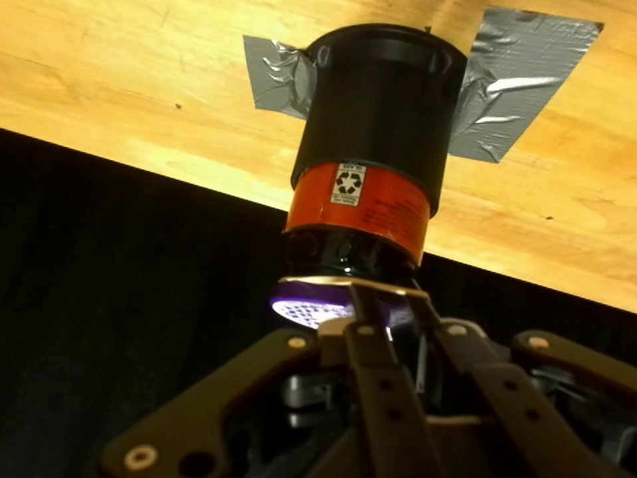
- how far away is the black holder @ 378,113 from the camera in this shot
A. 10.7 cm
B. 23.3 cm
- B. 23.3 cm
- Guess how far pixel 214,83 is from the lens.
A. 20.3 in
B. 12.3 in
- B. 12.3 in
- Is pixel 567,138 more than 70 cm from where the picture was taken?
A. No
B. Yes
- A. No
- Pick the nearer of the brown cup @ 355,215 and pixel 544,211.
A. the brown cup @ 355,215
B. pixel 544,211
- A. the brown cup @ 355,215
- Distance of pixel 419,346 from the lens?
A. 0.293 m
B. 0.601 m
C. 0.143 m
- C. 0.143 m
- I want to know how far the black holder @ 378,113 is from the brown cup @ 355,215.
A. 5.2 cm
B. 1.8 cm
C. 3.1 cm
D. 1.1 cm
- A. 5.2 cm
